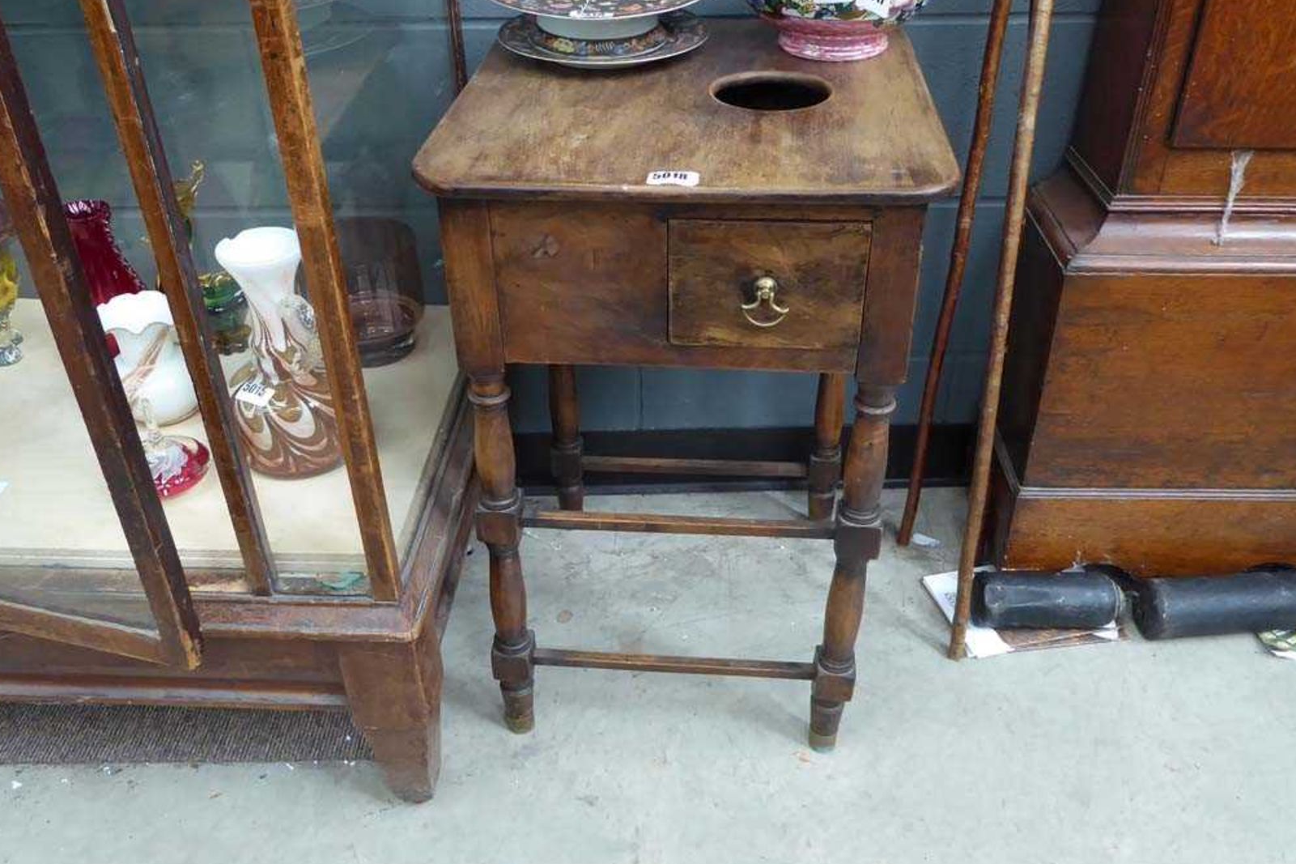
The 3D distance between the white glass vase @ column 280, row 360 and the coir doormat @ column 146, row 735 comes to 0.50 m.
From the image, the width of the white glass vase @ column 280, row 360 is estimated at 0.10 m.
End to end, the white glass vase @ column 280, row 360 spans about 0.26 m.
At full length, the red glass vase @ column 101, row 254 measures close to 0.18 m.
